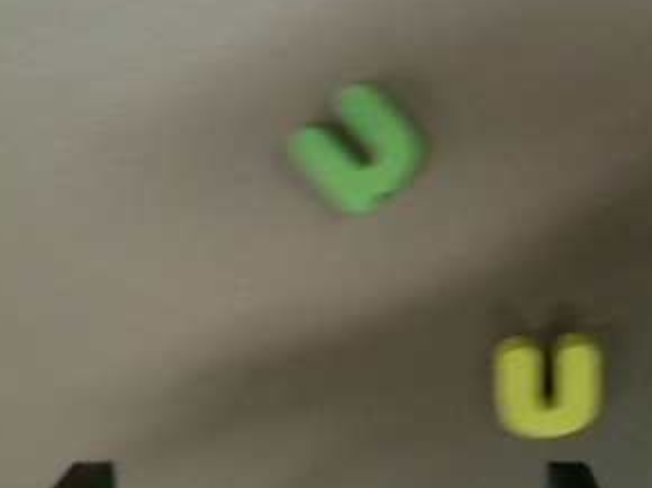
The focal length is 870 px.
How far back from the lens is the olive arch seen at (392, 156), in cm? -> I'd say 20 cm.
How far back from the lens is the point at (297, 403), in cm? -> I'd say 22 cm.
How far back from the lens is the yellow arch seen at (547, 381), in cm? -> I'd say 22 cm.
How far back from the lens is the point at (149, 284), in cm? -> I'd say 21 cm.
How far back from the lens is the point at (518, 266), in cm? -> I'd say 21 cm.
